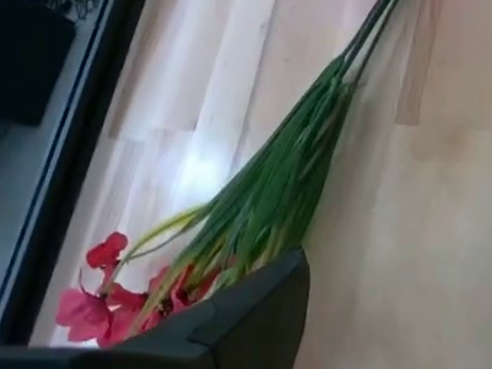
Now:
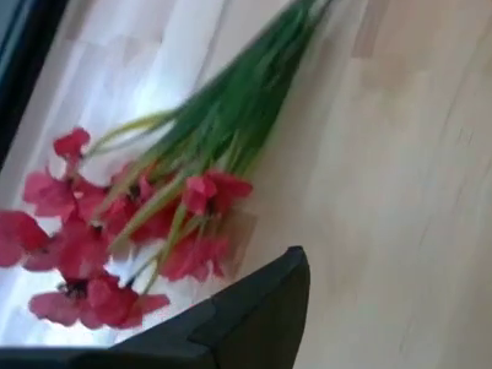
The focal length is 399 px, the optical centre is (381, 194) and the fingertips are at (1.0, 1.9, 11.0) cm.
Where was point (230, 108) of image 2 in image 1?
[265, 198]
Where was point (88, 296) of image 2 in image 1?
out of view
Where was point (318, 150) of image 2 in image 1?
[368, 235]
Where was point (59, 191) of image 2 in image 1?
[93, 309]
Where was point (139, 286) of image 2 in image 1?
out of view
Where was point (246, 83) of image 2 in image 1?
[280, 168]
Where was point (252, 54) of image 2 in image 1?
[284, 136]
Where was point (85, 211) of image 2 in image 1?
[117, 331]
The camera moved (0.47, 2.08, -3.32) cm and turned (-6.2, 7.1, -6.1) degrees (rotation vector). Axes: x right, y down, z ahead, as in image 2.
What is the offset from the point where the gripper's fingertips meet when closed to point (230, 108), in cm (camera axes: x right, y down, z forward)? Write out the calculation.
Same point in image 1: (265, 198)
Lens distortion: small
Without the rotation = (265, 198) rotated by (6.2, -7.1, 6.1) degrees = (211, 138)
Parallax in y = 138 - 108 = 30 px
Pixels from centre = 138 - 194 = -56 px
Depth = (focal length · move down - pixels from centre · move ahead) / parallax = (399 · 2.08 - (-56) · (-3.32)) / 30 = (829.92 - 185.92) / 30 = 644 / 30 = 21.5 cm
Right of the camera = (x - centre x) · depth / focal length = (230 - 381) · 21.5 / 399 = -8.1 cm
Down from the camera = (y - centre y) · depth / focal length = (108 - 194) · 21.5 / 399 = -4.6 cm
Offset = (right, down, depth) - fingertips = (-8.1, -4.6, 21.5) - (1.0, 1.9, 11.0) = (-9.1, -6.5, 10.5) cm
If I closed now, would that point be between the fingertips? no
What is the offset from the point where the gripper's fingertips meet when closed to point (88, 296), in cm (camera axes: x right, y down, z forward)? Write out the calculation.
Same point in image 1: out of view, so can't triangulate
Depth by eye ≈ 16.1 cm
Right of the camera ≈ -12.0 cm
Down from the camera ≈ 4.2 cm
Offset = (right, down, depth) - fingertips = (-12.0, 4.2, 16.1) - (1.0, 1.9, 11.0) = (-13.0, 2.3, 5.1) cm
If I closed now, would that point be between the fingertips? no
